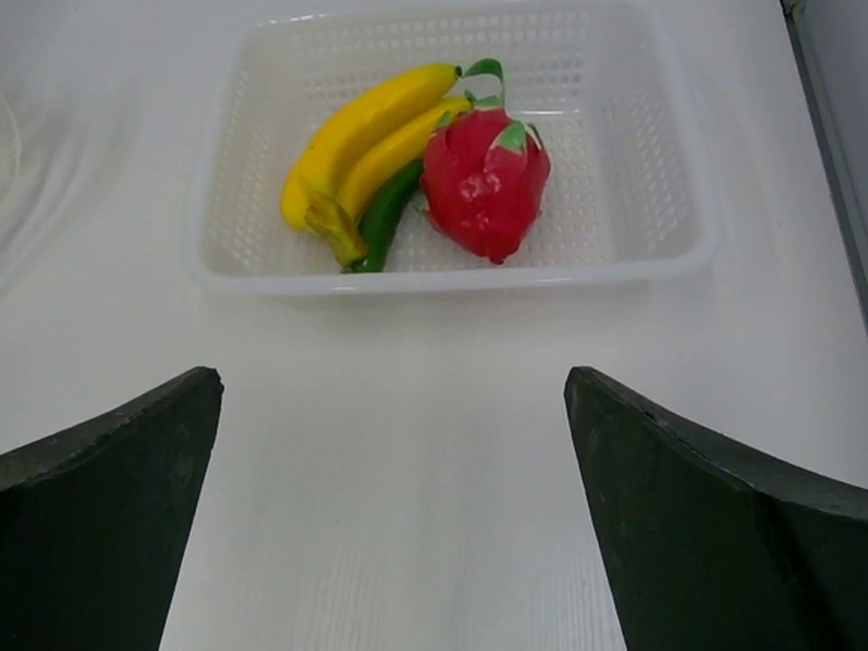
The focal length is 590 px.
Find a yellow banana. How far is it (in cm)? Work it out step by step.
Pixel: (380, 111)
Edges: (282, 209), (431, 64)
Span in the image = √((431 − 282)² + (209 − 64)²) = 208 px
True span ≈ 16.7 cm
Depth = focal length × true span / span in the image = 590 × 16.7 / 208 = 47.4 cm
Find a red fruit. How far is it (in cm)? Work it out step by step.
Pixel: (487, 168)
Edges: (449, 235), (519, 121)
Span in the image = √((519 − 449)² + (235 − 121)²) = 134 px
True span ≈ 9.2 cm
Depth = focal length × true span / span in the image = 590 × 9.2 / 134 = 40.5 cm
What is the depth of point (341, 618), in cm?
37.1
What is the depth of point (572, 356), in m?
0.434
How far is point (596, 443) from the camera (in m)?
0.129
